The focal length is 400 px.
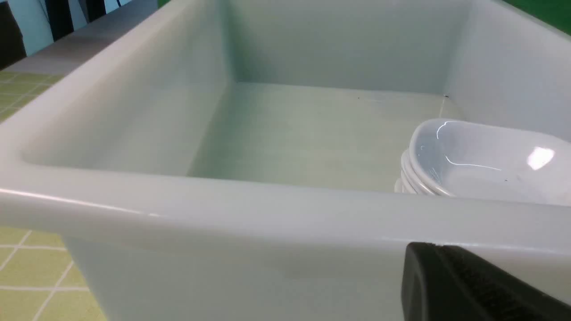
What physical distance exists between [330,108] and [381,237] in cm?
44.0

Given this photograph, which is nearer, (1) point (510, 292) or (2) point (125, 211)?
(1) point (510, 292)

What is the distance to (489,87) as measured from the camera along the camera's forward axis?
1.633ft

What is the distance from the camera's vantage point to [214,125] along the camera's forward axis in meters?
0.491

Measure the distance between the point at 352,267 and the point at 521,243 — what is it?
5.4cm

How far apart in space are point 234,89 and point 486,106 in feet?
1.111

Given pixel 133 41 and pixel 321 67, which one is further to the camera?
pixel 321 67

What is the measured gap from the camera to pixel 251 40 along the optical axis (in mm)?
595

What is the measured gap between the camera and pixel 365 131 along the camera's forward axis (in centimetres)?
50.5

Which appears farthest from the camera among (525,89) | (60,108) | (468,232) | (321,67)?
(321,67)

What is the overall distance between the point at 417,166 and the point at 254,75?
40.7 centimetres

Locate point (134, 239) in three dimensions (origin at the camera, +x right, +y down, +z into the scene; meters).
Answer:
(-0.054, 0.027, 0.145)

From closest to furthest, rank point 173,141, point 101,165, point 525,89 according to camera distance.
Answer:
point 101,165, point 173,141, point 525,89

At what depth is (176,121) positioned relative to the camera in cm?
37.4

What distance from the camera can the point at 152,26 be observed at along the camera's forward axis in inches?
13.36

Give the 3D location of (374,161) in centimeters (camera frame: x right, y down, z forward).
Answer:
(9.6, -0.4, 44.6)

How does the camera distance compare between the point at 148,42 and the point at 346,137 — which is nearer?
the point at 148,42

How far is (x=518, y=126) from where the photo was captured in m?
0.425

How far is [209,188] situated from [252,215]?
23mm

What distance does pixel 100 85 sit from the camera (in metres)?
0.240

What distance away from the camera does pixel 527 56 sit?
16.86 inches

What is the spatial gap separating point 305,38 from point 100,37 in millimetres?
455

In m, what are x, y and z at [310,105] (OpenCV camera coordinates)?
(0.033, -0.083, 0.559)
